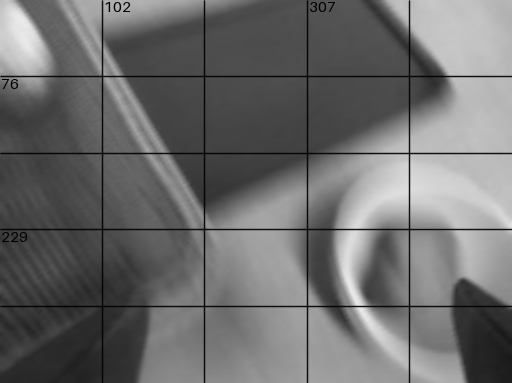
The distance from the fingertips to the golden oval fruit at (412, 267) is 8.9 in.
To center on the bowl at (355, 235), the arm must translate right.
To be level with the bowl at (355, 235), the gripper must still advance 8.4 in.
